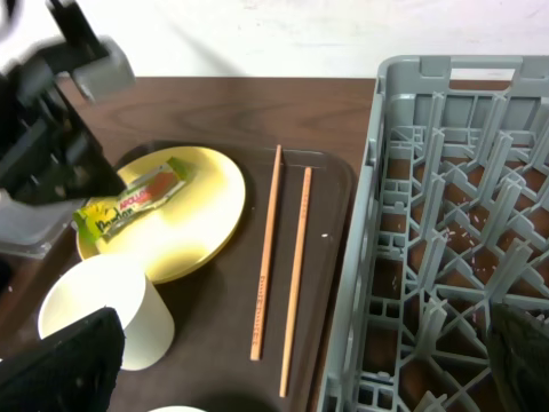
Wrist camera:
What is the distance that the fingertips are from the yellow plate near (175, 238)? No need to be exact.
Approximately 0.32 m.
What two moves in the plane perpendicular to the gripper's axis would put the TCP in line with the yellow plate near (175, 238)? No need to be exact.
0.13 m left; 0.13 m down.
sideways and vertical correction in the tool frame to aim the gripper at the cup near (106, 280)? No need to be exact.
0.15 m left; 0.10 m down.
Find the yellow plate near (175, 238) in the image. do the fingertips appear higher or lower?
Lower.
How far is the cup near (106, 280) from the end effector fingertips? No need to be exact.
Approximately 0.24 m.
